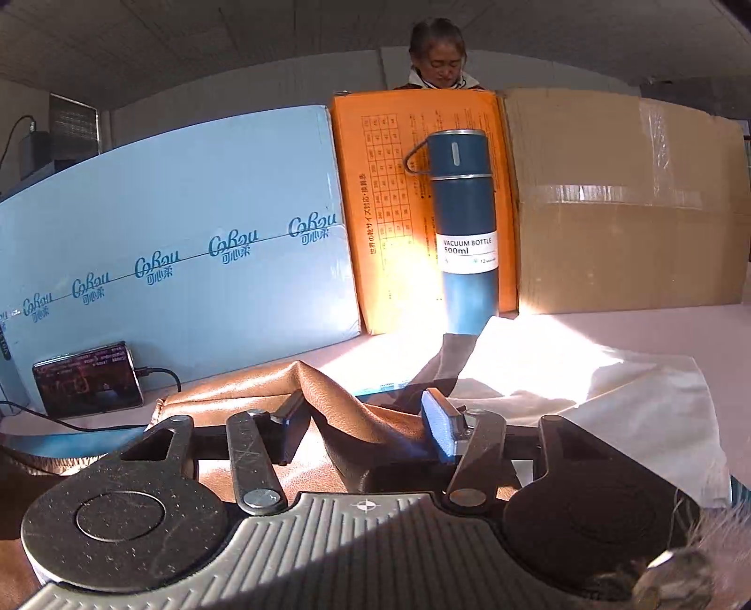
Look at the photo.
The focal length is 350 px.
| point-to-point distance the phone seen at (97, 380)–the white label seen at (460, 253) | 41.4 cm |
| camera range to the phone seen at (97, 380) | 30.3 cm |
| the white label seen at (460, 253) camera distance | 33.5 cm |
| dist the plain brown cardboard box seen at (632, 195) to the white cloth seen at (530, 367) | 26.9 cm |
